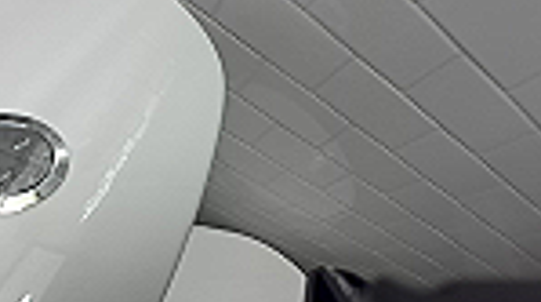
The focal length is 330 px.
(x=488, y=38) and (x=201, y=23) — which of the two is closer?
(x=488, y=38)

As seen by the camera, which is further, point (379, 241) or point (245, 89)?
point (379, 241)

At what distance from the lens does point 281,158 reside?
0.549 m

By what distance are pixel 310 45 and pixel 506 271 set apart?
59.2cm

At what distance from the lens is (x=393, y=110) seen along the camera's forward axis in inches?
16.67

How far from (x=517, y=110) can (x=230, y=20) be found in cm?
35.6

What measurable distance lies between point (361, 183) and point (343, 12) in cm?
29.0

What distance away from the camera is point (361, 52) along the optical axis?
14.90 inches

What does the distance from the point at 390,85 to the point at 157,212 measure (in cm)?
31.0

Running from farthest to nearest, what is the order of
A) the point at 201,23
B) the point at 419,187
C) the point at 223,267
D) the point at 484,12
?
the point at 223,267 > the point at 419,187 > the point at 201,23 > the point at 484,12

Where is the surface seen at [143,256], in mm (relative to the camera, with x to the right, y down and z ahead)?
(-80, 67, 205)

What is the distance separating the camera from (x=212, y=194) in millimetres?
689

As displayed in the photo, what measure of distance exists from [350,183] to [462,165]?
0.169 m

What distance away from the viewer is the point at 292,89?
442mm

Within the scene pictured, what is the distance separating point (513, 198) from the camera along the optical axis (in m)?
0.482

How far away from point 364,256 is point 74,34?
26.56 inches

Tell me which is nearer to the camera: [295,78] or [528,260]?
[295,78]

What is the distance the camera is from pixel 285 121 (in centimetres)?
48.7

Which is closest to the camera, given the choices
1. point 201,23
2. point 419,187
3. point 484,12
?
point 484,12

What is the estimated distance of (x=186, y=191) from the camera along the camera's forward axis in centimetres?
24.3

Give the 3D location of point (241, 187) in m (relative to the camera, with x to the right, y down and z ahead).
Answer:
(-0.057, 0.072, 0.642)

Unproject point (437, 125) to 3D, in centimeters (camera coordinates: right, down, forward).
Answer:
(21.7, -3.3, 42.2)

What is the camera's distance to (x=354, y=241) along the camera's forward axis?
68.7 cm
